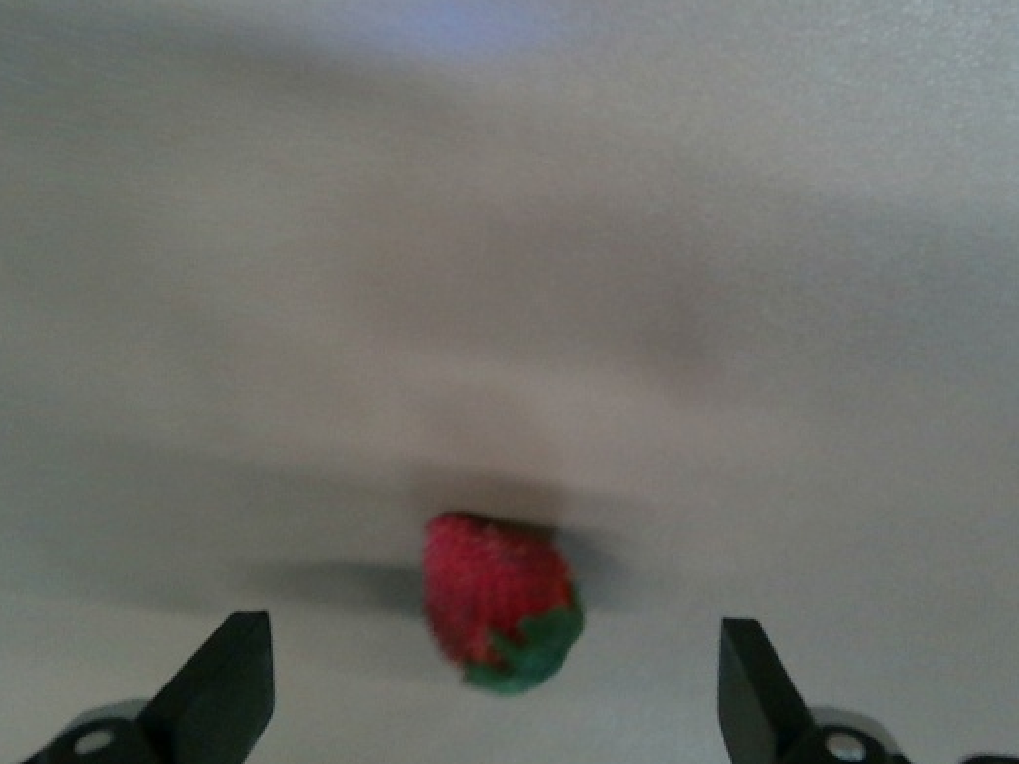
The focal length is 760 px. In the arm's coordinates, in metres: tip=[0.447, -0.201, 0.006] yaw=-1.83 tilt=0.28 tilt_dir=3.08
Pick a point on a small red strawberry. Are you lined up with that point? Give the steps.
Small red strawberry: at (501, 598)
Going straight down, the gripper lands at: (502, 633)
Error right in the picture ≈ 0.000 m
Error up in the picture ≈ 0.012 m
Picture right, in the arm's axes = (cos(yaw), sin(yaw)) = (cos(-1.83), sin(-1.83)) = (-0.256, -0.967)
Picture up, in the arm's axes = (-sin(yaw), cos(yaw)) = (0.967, -0.256)
Move = error right × picture right + error up × picture up = 0.000 × (-0.256, -0.967) + 0.012 × (0.967, -0.256) = (0.012, -0.003) m
Goal = tip + move = (0.447, -0.201) + (0.012, -0.003) = (0.459, -0.204) m
Length of the move = √(0.012² + (-0.003)²) = 0.012 m
Lined up (within 0.02 m)? 0.012 < 0.02, so yes
